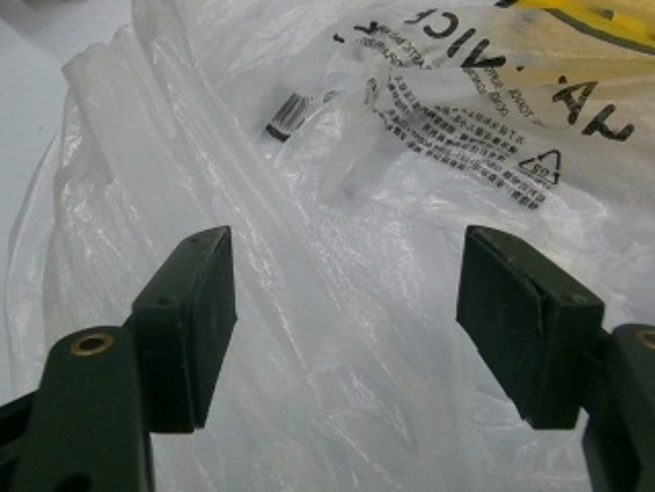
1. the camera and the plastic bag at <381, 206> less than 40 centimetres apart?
yes
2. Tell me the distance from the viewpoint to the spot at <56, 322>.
18.0 centimetres
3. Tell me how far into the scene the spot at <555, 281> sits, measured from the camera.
7.8 centimetres
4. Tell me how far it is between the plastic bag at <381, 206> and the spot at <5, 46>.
28.8 centimetres
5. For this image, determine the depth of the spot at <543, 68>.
15.6 centimetres
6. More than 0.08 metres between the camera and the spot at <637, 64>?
yes
